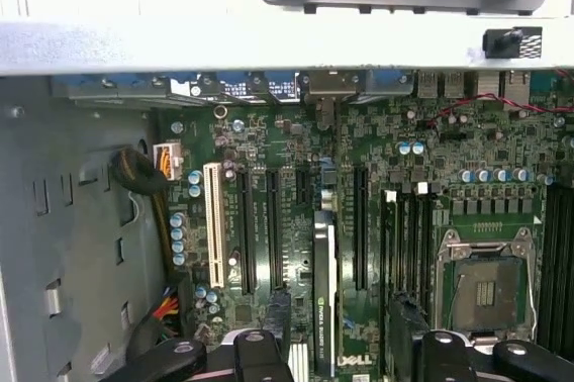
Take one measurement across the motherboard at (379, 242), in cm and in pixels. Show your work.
Actual span ~ 27.4 cm
Endpoints: (172, 242), (544, 242)
Span in the image = 544 - 172 = 372 px
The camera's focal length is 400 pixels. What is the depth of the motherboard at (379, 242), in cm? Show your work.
Depth = focal length * actual span / span in the image = 400 * 27.4 / 372 = 29.5 cm
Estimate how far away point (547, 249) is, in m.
0.296
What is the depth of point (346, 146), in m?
0.281
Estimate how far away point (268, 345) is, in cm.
9.9
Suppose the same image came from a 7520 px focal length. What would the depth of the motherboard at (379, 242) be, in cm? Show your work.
Depth = focal length * actual span / span in the image = 7520 * 27.4 / 372 = 553.9 cm
